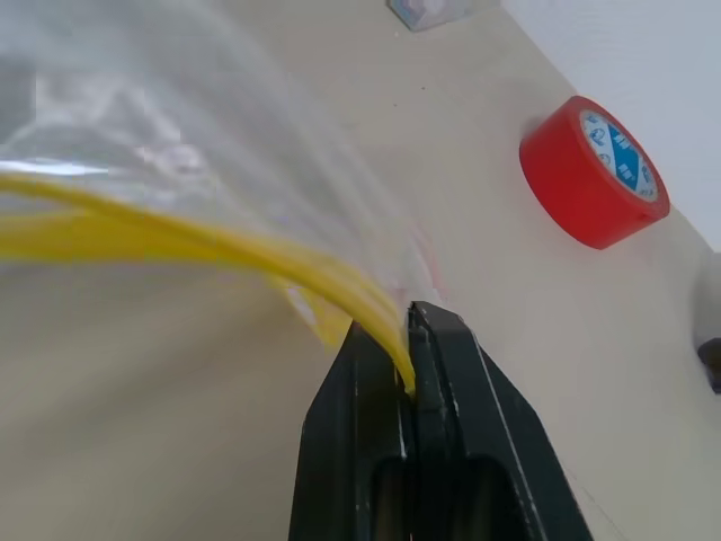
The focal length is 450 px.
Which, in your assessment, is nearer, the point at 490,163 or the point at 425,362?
the point at 425,362

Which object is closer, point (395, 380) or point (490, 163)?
point (395, 380)

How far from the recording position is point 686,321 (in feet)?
1.187

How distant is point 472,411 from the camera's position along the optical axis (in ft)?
0.200

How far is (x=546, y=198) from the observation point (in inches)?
12.66

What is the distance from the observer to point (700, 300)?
0.396 metres

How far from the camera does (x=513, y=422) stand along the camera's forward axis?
0.202ft

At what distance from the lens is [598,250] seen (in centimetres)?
33.8

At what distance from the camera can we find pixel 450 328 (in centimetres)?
7.4

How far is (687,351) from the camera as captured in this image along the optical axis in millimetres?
338

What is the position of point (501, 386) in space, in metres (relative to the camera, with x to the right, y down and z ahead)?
(0.022, 0.017, 0.066)

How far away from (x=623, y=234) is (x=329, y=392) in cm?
33.0

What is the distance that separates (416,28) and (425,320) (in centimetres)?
33.1

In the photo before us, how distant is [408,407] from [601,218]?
0.302 meters

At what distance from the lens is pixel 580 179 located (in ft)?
0.998

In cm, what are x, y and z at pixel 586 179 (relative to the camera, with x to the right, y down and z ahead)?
(15.8, -6.1, 30.2)

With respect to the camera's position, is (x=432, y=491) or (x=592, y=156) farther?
(x=592, y=156)

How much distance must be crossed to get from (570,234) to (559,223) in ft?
0.042

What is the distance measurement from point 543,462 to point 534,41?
548 mm

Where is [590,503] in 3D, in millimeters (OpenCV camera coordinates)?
(112, 110, 209)
